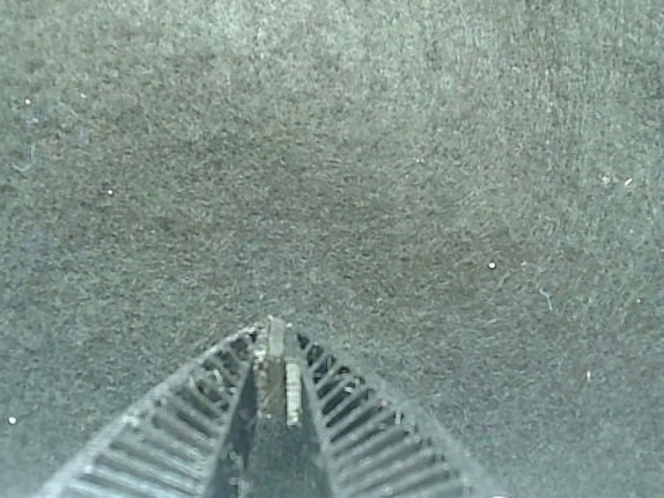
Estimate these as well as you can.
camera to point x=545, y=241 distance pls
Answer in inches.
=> 6.0 inches
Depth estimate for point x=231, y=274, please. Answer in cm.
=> 14.8 centimeters
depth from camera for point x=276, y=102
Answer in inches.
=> 6.0 inches
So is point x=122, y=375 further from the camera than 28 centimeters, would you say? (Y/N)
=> N
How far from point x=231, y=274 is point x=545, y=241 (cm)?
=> 7.8 centimeters
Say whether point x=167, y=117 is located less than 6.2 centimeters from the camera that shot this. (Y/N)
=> N
